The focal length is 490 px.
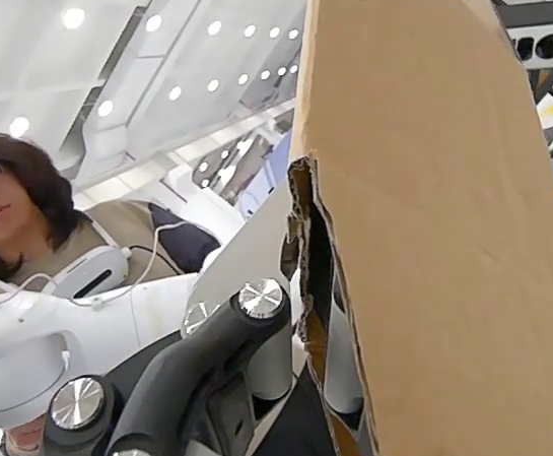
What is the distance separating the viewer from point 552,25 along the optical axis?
259 mm

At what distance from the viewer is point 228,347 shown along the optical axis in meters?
0.085

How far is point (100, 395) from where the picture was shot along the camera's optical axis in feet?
0.272

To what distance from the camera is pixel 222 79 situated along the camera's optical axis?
5804 mm

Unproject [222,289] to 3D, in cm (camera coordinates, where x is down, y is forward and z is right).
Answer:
(1.2, 9.9, -1.2)

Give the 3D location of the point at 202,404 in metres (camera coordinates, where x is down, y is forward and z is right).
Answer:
(0.027, 0.080, -0.012)

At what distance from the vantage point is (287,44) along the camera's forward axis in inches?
225.13

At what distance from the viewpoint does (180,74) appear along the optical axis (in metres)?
5.454

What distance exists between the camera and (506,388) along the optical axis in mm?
77

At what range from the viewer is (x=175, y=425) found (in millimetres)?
73

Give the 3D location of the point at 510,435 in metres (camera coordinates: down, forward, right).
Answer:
(0.030, 0.071, 0.033)

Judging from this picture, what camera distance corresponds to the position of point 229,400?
0.088 meters
